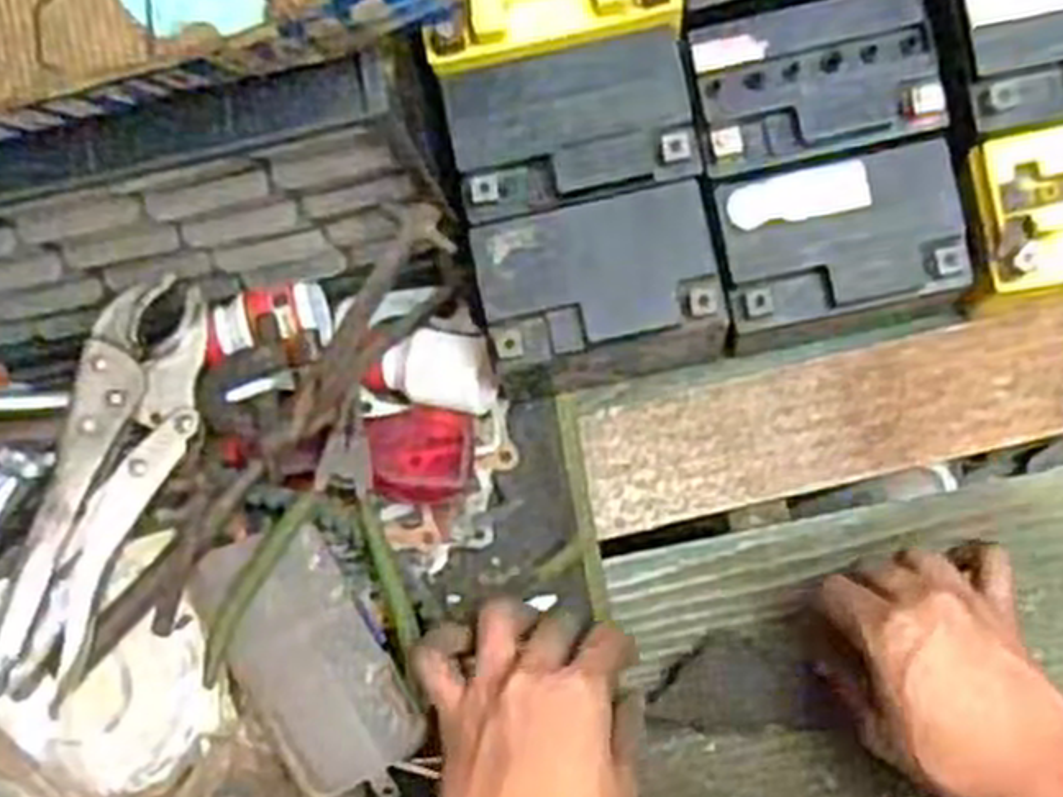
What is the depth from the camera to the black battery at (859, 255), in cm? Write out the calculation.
Edge pixels: (723, 269), (965, 215)
Actual size parallel to the image plane ≈ 12.2 cm
Size in pixels = √((965 − 723)² + (269 − 215)²) = 248 px
Focal length ≈ 1280 px
Depth = focal length × actual size ÷ size in pixels = 1280 × 12.2 ÷ 248 = 63.0 cm
